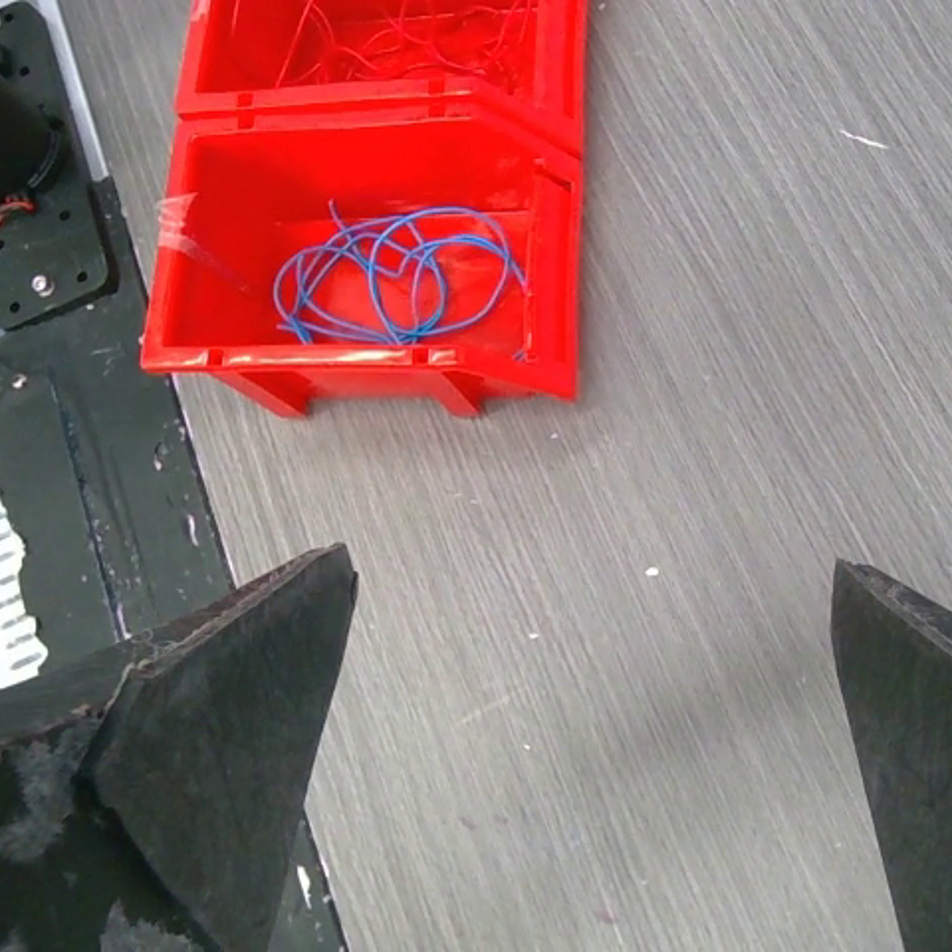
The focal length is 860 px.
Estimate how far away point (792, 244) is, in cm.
42.3
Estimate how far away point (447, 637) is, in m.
0.402
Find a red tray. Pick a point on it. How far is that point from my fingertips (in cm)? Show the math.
Where the fingertips would meet: pixel (586, 576), depth ≈ 14.9 cm
Red tray: pixel (415, 157), depth ≈ 39.9 cm
Forward = object depth - fingertip depth = 39.9 - 14.9 = 25.0 cm
Right of the fingertips ≈ -8.5 cm
Down from the fingertips ≈ -16.7 cm
Total distance = sqrt(forward^2 + right^2 + down^2) = sqrt(25.0^2 + (-8.5)^2 + (-16.7)^2) = 31.2 cm
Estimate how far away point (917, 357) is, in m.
0.404
